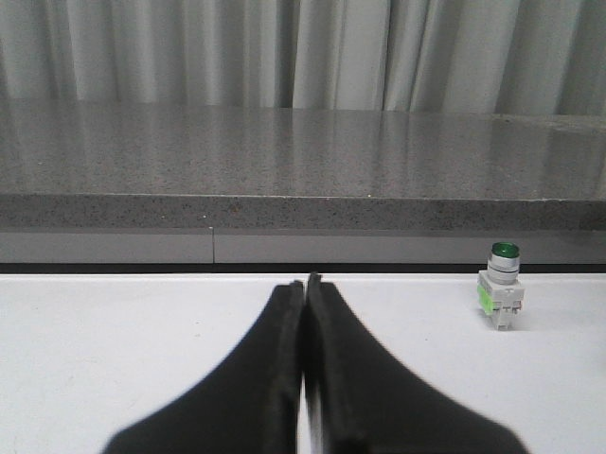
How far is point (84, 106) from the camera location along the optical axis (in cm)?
103.7

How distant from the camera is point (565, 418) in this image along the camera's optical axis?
0.349 meters

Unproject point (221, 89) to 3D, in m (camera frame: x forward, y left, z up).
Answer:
(1.117, 0.199, 0.280)

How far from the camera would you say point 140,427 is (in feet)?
0.199

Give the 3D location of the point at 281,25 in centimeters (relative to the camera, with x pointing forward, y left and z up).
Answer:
(106.6, 5.1, 41.4)

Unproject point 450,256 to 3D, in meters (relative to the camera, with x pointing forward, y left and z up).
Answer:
(0.553, -0.174, -0.060)

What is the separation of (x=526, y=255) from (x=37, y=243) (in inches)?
22.33

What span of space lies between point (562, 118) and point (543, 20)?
273mm

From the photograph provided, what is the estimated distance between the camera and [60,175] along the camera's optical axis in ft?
1.825

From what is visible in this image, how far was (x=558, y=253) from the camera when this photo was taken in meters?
0.563

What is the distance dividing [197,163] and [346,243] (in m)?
0.234

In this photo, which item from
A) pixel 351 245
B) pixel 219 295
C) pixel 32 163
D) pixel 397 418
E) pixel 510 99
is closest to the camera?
pixel 397 418

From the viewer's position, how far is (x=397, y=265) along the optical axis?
556 millimetres

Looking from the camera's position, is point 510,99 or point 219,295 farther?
point 510,99

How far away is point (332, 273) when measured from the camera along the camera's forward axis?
54.8 centimetres

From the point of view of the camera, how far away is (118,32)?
1.085 m

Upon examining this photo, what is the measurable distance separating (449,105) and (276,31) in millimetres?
475

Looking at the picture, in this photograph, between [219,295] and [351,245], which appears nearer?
[219,295]

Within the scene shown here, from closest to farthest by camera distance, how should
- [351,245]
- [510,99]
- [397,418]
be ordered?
1. [397,418]
2. [351,245]
3. [510,99]

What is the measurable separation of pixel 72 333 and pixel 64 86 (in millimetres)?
875

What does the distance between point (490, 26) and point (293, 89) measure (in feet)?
1.621

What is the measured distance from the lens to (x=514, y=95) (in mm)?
1220

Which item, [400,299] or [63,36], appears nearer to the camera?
[400,299]
